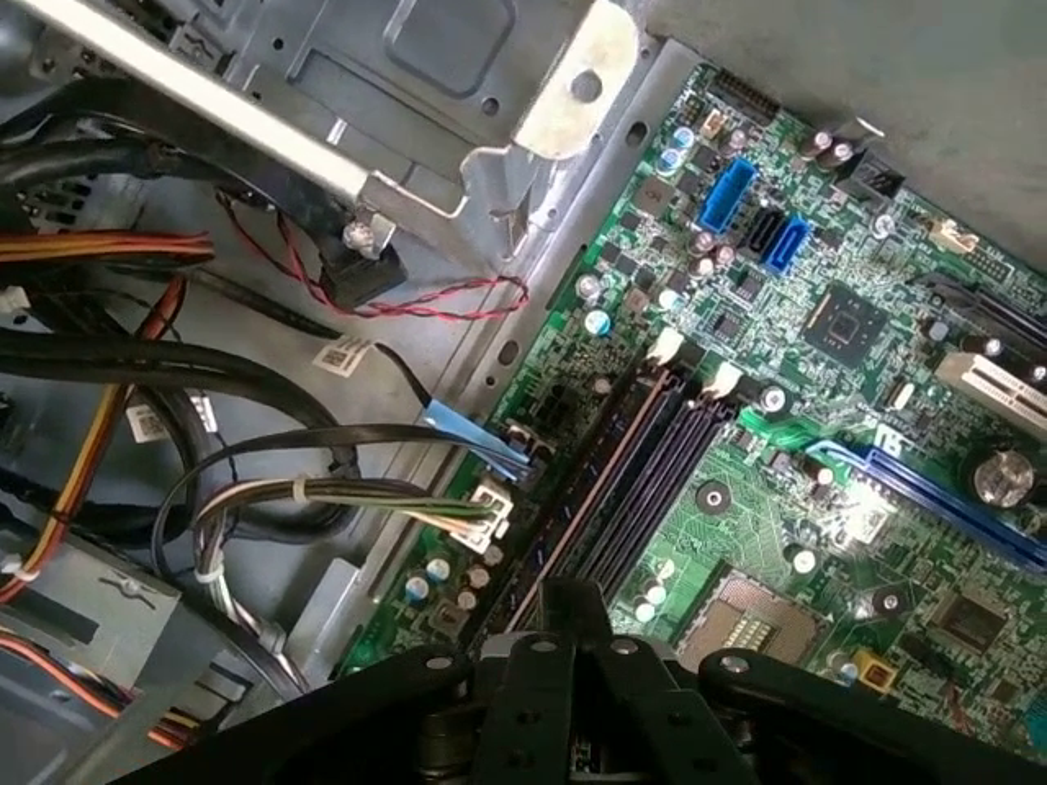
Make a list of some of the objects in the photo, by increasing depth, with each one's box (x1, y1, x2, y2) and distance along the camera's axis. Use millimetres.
black cable: [0, 137, 226, 191]; 112 mm
black cable: [0, 116, 82, 150]; 126 mm
black cable: [0, 329, 337, 427]; 157 mm
orange and yellow wire: [0, 231, 214, 263]; 162 mm
orange and yellow wire: [0, 278, 186, 603]; 168 mm
black cable: [151, 424, 504, 577]; 179 mm
black cable: [182, 590, 304, 702]; 183 mm
black cable: [0, 468, 190, 546]; 195 mm
orange and yellow wire: [0, 631, 200, 751]; 200 mm
black cable: [0, 252, 213, 285]; 206 mm
green motherboard: [345, 64, 1047, 759]; 211 mm
black cable: [190, 268, 342, 340]; 212 mm

